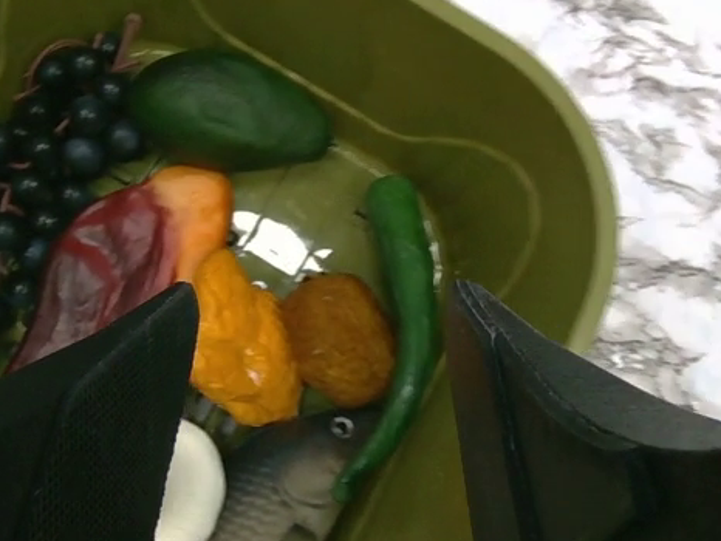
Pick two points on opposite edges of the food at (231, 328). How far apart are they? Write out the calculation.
Real size ≈ 8.4 cm
Edge pixels: (211, 254), (258, 426)
Size in the image = sqrt((258 - 211)^2 + (426 - 254)^2) = 178 px
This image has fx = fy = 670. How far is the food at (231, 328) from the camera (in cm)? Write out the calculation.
Depth = focal length * real size / size in the image = 670 * 8.4 / 178 = 31.6 cm
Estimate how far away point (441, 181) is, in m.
0.335
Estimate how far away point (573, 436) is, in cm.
6.7
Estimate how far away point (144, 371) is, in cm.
10.8
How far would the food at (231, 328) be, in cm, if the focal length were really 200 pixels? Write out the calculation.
Depth = focal length * real size / size in the image = 200 * 8.4 / 178 = 9.4 cm
